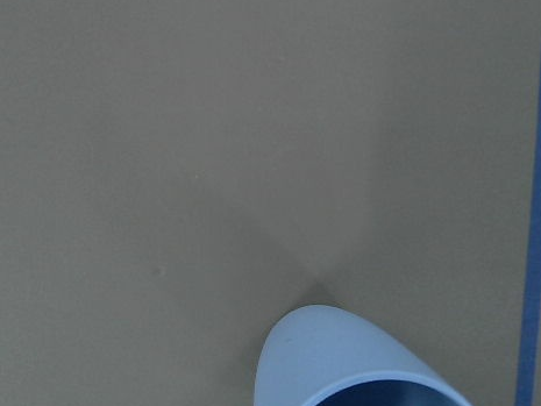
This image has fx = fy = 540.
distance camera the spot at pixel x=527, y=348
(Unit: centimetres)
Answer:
The depth is 29.5 cm.
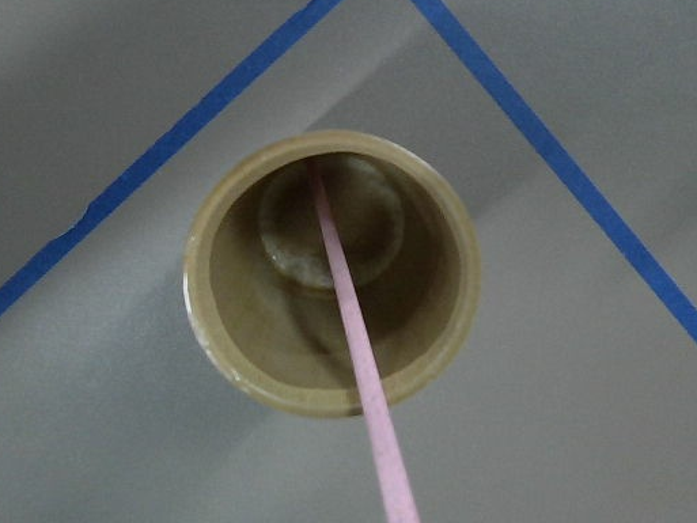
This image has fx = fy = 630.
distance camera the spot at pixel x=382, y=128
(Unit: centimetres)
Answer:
The depth is 28.7 cm.
